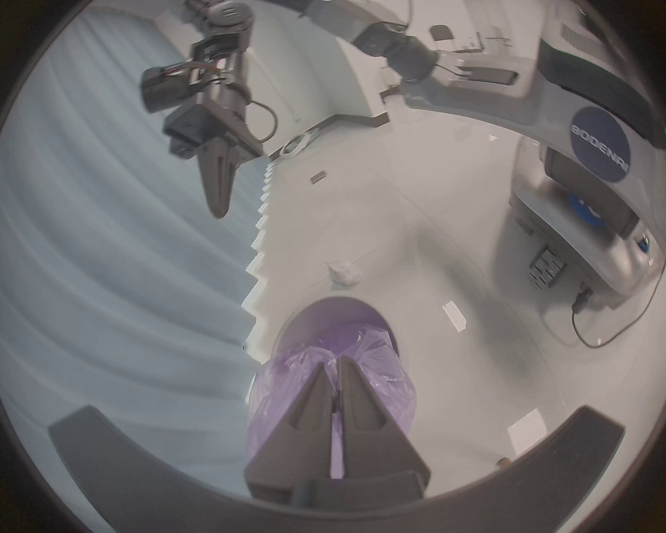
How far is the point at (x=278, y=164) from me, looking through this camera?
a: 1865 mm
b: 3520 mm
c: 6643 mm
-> a
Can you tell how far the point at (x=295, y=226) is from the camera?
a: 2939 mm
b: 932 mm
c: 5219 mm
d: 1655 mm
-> b
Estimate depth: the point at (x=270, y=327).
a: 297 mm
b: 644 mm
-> b
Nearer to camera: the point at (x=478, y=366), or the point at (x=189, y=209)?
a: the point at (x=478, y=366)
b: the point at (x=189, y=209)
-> a
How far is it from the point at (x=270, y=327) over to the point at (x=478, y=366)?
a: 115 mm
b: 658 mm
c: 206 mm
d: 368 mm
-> b
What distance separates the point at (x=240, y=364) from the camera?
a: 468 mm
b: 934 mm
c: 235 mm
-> a
